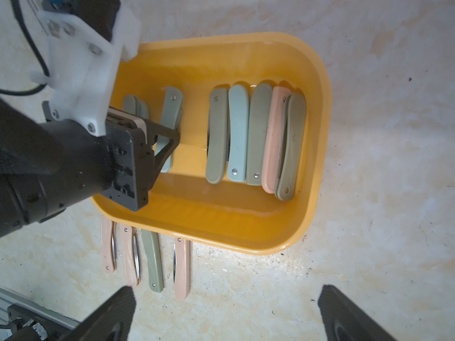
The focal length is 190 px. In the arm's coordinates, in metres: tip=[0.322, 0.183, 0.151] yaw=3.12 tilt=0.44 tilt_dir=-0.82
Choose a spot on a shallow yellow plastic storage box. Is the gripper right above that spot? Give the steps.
Shallow yellow plastic storage box: pixel (227, 214)
Going straight down, the gripper lands at: (266, 206)
Gap right in the picture: about -0.044 m
Gap up in the picture: about -0.010 m
Picture right, in the arm's axes = (cos(yaw), sin(yaw)) = (cos(3.12), sin(3.12)) = (-1.000, 0.022)
Picture up, in the arm's axes = (-sin(yaw), cos(yaw)) = (-0.022, -1.000)
Move = gap right * picture right + gap up * picture up = -0.044 * (-1.000, 0.022) + (-0.010) * (-0.022, -1.000) = (0.044, 0.009) m
New position = tip + move = (0.322, 0.183) + (0.044, 0.009) = (0.366, 0.192) m
Length of the move = sqrt(0.044^2 + 0.009^2) = 0.045 m
Lined up (within 0.02 m)? 0.045 >= 0.02, so no
